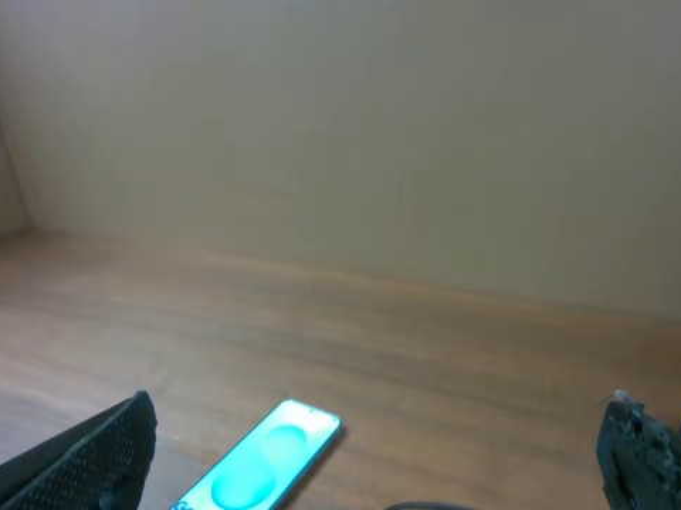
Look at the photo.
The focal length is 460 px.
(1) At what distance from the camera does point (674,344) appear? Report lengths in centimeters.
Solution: 51.5 centimeters, roughly.
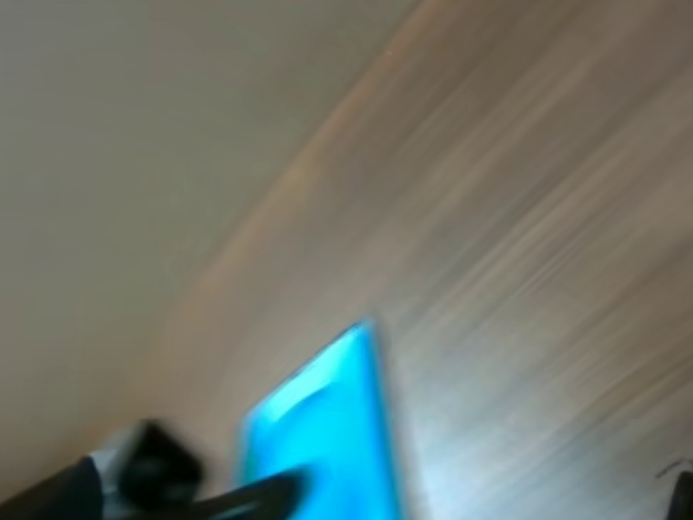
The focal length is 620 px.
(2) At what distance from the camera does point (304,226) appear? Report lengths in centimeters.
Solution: 65.1 centimeters, roughly.
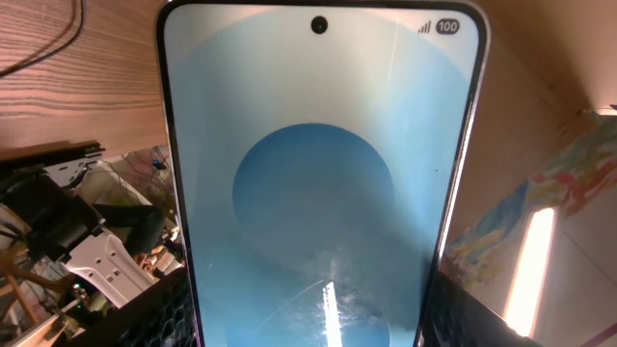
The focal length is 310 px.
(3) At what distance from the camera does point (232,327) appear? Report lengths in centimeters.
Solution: 9.3 centimeters, roughly.
